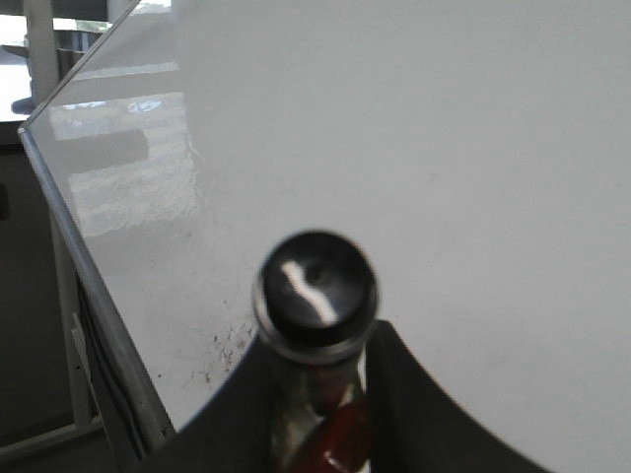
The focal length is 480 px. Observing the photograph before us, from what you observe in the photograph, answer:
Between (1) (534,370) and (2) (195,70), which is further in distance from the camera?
(2) (195,70)

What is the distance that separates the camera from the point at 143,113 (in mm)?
579

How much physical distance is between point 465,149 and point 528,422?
162mm

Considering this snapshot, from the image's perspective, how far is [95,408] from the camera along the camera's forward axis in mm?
1190

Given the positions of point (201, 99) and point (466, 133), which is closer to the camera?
point (466, 133)

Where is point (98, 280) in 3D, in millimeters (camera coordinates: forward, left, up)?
(465, 212, -52)

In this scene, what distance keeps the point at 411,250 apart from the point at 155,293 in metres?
0.231

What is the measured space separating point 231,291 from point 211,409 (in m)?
0.294

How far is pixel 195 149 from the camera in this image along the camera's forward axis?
1.591ft

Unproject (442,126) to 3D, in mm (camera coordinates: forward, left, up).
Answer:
(325, -82, 67)

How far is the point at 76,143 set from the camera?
2.108ft

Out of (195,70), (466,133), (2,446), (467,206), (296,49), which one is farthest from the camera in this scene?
(2,446)

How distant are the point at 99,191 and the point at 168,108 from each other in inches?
4.82

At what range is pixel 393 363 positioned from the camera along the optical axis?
93 mm

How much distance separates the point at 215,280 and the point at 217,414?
0.313 m

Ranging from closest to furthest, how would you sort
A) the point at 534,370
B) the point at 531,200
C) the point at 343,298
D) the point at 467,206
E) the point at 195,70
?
the point at 343,298 → the point at 534,370 → the point at 531,200 → the point at 467,206 → the point at 195,70

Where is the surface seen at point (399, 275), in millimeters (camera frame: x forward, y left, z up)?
(295, -49, -30)

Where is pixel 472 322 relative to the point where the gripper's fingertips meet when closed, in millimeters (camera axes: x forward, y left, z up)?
(141, -81, -20)

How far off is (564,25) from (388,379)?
0.298 m

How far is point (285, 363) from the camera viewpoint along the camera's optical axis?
0.232 feet

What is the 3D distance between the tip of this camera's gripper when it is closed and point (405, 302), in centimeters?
17.6

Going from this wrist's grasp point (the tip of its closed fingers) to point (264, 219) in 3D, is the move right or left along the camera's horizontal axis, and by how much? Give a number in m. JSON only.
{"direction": "left", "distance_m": 0.044}

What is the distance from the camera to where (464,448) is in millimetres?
67

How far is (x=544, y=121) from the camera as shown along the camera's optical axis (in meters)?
0.284

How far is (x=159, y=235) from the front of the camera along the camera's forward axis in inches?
17.73

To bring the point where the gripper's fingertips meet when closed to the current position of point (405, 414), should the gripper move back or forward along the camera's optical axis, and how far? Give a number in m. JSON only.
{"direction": "back", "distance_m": 0.040}

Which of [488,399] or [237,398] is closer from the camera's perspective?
[237,398]
